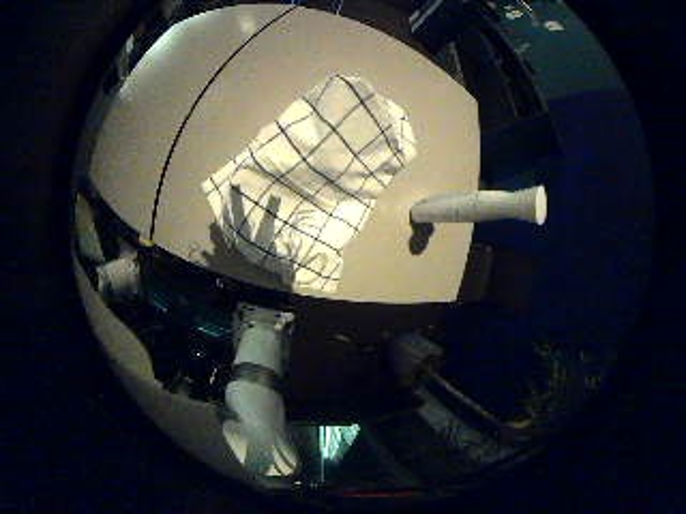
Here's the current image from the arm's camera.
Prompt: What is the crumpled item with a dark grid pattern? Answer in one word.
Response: Cloth

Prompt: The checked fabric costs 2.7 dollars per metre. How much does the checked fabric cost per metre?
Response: The checked fabric costs 2.7 dollars per metre.

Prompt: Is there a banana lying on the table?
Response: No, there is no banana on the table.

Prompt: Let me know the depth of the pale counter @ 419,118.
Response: 39.7 centimeters.

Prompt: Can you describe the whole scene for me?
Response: A round fisheye view shows a pale tabletop with a rumpled checked cloth spread on it and a white, tube-like object near its right side. A dark shadow falls across part of the cloth, and pale robot-like parts can be seen below the table's edge. The surroundings are mostly dark.

